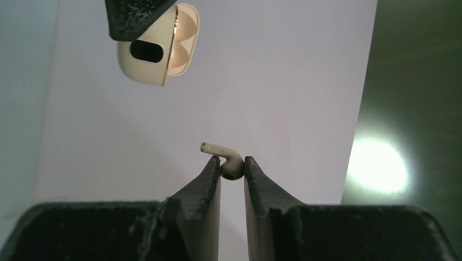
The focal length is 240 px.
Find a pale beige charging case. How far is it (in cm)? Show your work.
Position in the image: (150, 73)
Edge pixels: (125, 74), (198, 25)
Span in the image = √((198 − 125)² + (74 − 25)²) = 88 px
Actual span ≈ 6.0 cm
Depth = focal length × actual span / span in the image = 240 × 6.0 / 88 = 16.4 cm
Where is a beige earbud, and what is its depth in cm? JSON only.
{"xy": [231, 168], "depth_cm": 13.7}
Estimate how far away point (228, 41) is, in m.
0.681
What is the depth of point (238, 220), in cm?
73.5
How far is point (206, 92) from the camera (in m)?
0.684
